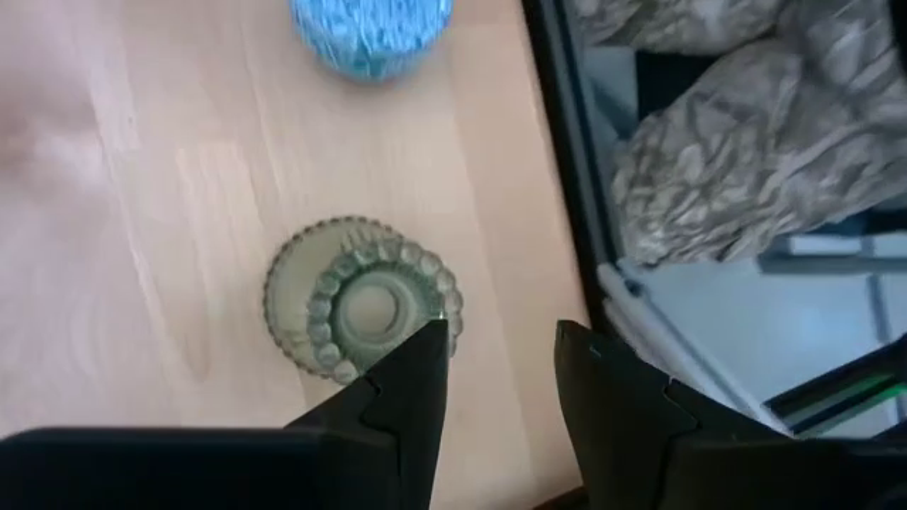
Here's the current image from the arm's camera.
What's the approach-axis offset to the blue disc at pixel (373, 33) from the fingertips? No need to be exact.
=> 9 centimetres
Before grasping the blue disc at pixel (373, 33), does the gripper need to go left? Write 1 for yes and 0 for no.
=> 1
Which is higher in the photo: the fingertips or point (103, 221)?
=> point (103, 221)
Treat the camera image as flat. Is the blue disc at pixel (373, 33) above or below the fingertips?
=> above
